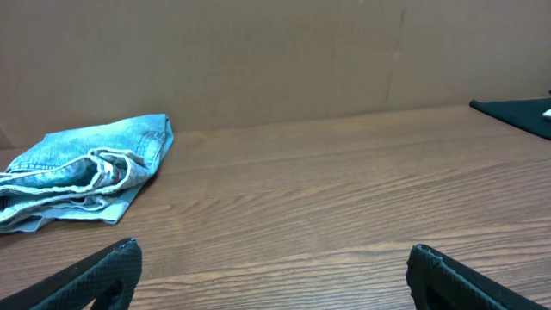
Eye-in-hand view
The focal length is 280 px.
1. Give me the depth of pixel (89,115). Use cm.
Around 55.7 cm.
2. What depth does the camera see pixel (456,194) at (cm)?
Pixel (456,194) sits about 38.6 cm away.
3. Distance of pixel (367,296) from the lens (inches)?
Pixel (367,296) sits about 10.3 in away.
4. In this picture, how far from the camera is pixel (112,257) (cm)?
It's about 8.0 cm away.
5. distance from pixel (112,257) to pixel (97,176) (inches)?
Approximately 12.4 in.
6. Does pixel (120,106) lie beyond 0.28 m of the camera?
yes
